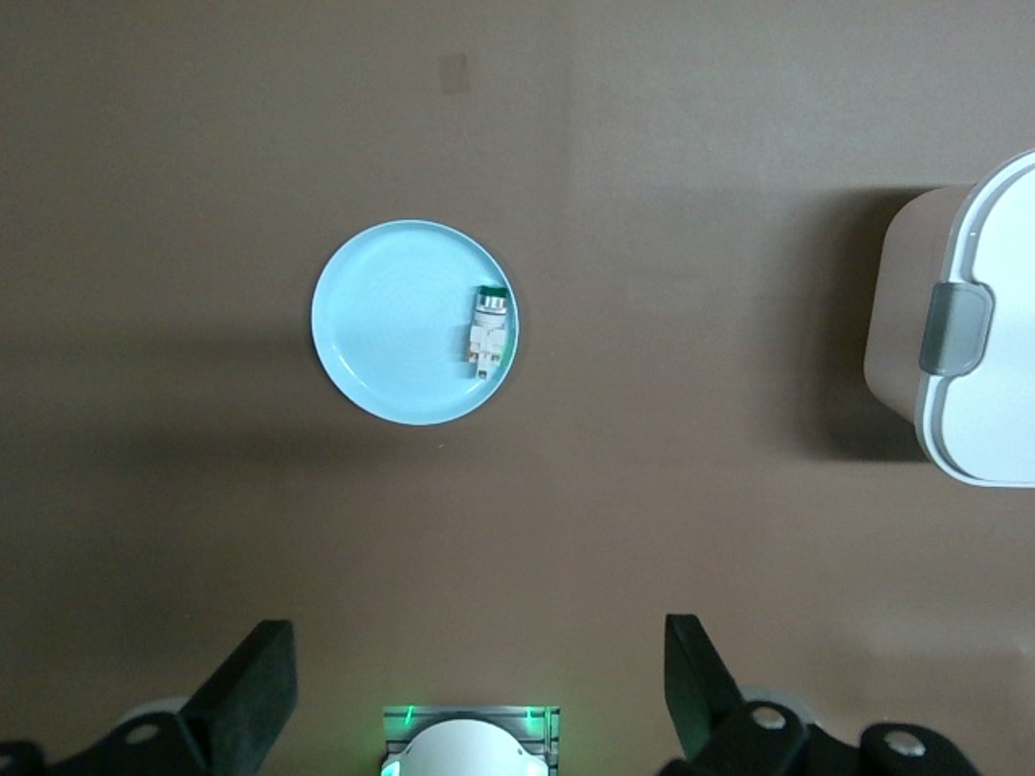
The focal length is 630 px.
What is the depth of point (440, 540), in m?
0.639
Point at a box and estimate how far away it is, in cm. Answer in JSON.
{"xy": [971, 348], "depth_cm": 42.8}
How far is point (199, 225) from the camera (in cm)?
55.2
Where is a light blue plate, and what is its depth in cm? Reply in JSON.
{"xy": [382, 324], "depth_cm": 57.5}
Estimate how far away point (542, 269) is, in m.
0.565
